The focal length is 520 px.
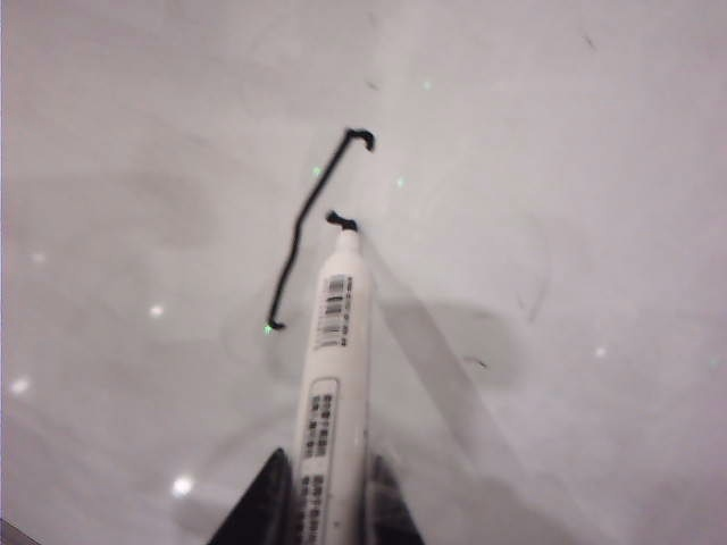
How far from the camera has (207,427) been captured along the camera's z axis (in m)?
0.21

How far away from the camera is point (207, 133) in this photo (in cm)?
17.0

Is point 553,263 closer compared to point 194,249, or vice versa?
point 553,263

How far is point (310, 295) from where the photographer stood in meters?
0.17

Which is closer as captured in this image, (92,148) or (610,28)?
(610,28)

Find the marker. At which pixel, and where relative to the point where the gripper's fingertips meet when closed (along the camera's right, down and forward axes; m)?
(333,363), offset (0.001, -0.017, 0.017)

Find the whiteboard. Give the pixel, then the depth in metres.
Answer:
(591, 169), 0.137 metres

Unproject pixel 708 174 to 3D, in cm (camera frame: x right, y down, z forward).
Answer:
(8.4, -2.4, 12.8)

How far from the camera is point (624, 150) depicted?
5.23 inches

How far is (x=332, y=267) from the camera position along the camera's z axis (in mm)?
140

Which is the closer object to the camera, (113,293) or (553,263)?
(553,263)

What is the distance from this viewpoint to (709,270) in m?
0.13

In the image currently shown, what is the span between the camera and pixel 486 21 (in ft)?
0.44

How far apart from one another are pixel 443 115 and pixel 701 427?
11.4 centimetres

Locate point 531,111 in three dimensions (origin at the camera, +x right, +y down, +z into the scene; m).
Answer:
(0.043, -0.042, 0.137)

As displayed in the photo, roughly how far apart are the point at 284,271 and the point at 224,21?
0.262ft

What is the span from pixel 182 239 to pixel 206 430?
7.9 cm

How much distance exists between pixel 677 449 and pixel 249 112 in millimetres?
163

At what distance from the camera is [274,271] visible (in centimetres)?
17.7
